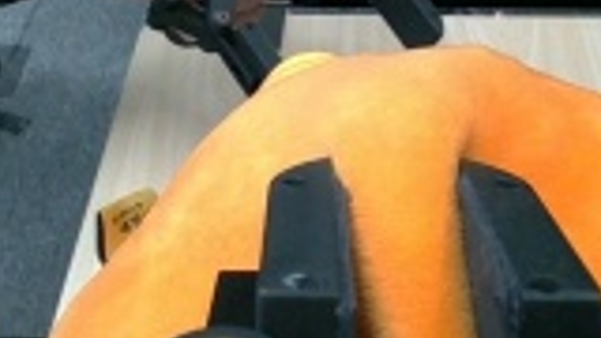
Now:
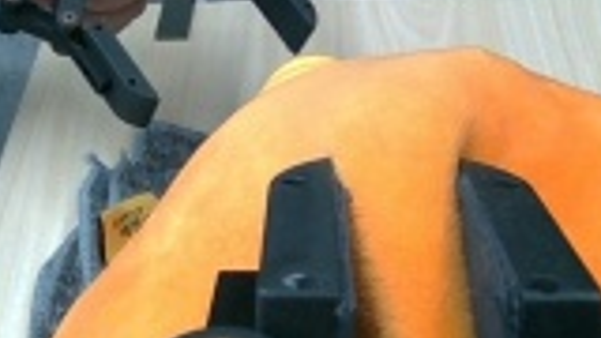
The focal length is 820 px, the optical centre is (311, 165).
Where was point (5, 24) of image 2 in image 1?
[159, 20]
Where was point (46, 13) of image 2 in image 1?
[199, 12]
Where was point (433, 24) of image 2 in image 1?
[521, 47]
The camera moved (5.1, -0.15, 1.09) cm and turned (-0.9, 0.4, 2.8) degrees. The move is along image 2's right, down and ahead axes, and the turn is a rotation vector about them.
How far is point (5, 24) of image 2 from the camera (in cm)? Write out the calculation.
Match in image 1: (159, 20)
Lens distortion: small
With the camera's turn undone = (159, 20) rotated by (0.9, -0.4, -2.8) degrees = (145, 14)
Disparity in x = 145 - 5 = 140 px
Pixels from centre = 145 - 311 = -166 px
Depth = (focal length * move right - pixels from centre * move ahead) / disparity = (820 * 5.1 - (-166) * 1.09) / 140 = (4182 - (-180.94)) / 140 = 4362.94 / 140 = 31.2 cm
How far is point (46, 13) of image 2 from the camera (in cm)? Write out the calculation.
Match in image 1: (199, 12)
Lens distortion: small
With the camera's turn undone = (199, 12) rotated by (0.9, -0.4, -2.8) degrees = (185, 4)
Disparity in x = 185 - 46 = 139 px
Pixels from centre = 185 - 311 = -126 px
Depth = (focal length * move right - pixels from centre * move ahead) / disparity = (820 * 5.1 - (-126) * 1.09) / 139 = (4182 - (-137.34)) / 139 = 4319.34 / 139 = 31.1 cm
